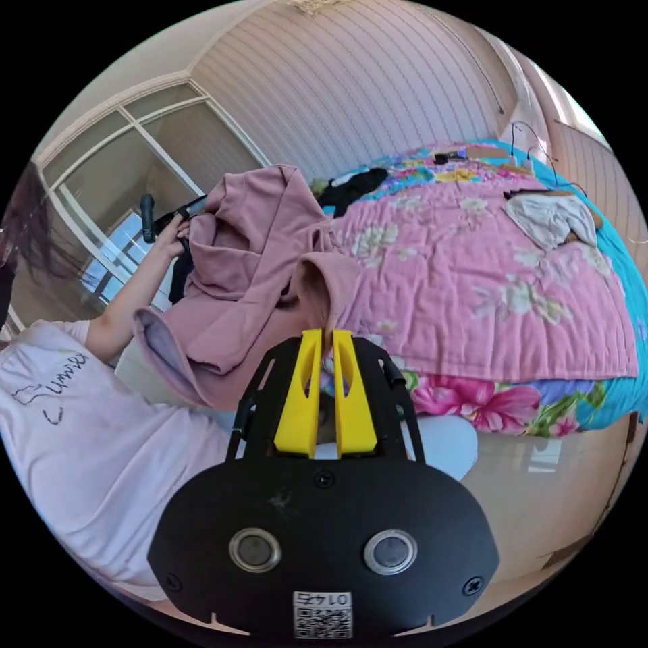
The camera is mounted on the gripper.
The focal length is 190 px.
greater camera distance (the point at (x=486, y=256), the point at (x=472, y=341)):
The point at (x=486, y=256)
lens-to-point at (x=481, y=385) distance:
0.265 m
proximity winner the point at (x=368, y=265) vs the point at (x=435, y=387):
The point at (x=435, y=387)
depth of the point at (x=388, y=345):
0.396 m
